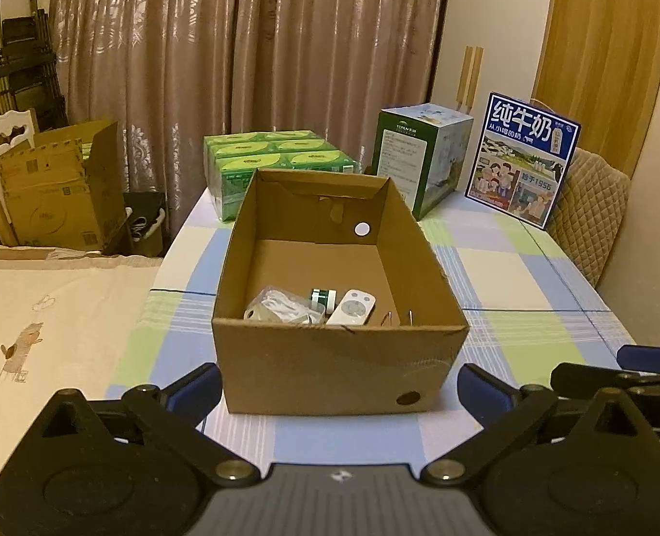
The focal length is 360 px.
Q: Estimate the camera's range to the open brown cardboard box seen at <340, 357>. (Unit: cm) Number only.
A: 29.0
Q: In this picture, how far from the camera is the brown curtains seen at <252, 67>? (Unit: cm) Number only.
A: 133.4
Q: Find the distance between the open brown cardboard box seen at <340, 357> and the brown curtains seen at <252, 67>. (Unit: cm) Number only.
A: 143.2
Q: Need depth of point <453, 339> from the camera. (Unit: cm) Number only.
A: 28.9
